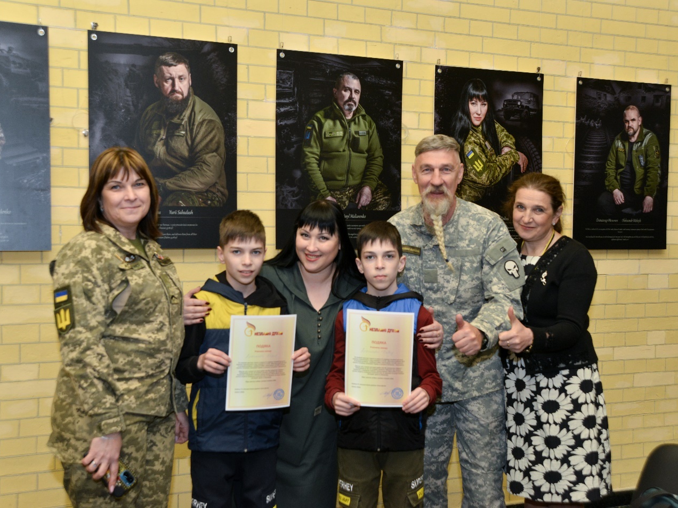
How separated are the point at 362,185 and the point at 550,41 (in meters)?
1.99

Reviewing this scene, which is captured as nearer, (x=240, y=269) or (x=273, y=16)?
(x=240, y=269)

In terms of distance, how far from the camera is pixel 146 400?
7.26ft

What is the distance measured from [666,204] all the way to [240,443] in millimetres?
4228

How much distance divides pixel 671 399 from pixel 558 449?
278cm

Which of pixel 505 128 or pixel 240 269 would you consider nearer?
pixel 240 269

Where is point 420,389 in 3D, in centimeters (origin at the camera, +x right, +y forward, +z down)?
(34, 245, 57)

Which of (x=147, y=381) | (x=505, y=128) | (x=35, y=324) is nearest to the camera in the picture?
(x=147, y=381)

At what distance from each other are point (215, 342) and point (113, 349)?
43cm

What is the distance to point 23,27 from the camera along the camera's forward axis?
3.39 meters

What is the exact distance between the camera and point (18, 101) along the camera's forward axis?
3.41m

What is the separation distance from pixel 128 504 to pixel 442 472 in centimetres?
155

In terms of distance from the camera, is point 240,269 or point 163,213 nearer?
point 240,269

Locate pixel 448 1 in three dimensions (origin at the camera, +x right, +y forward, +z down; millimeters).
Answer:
(814, 4339, -1889)

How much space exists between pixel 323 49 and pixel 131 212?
7.54 feet

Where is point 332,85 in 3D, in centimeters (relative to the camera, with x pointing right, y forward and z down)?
(-5, 406, -118)

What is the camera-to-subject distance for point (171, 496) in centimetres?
388

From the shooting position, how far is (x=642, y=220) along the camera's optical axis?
487 centimetres

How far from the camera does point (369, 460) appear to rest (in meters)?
2.53

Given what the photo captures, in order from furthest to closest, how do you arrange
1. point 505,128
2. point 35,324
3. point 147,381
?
point 505,128, point 35,324, point 147,381

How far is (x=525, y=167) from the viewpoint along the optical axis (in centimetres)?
456

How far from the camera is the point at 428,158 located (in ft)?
9.67

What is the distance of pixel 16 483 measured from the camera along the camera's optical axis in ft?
11.7
